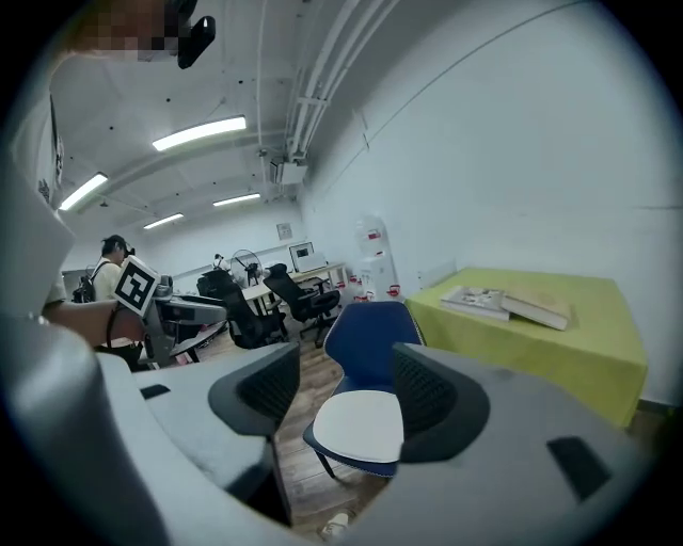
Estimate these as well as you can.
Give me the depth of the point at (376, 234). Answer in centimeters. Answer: ~175.5cm
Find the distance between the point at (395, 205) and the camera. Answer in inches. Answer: ~59.4in
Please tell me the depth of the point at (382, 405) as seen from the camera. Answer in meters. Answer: ~0.538m
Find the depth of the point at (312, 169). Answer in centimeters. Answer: ~343.1cm
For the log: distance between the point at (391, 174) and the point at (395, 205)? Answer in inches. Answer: ~12.3in
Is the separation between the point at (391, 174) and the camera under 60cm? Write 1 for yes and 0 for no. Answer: 0
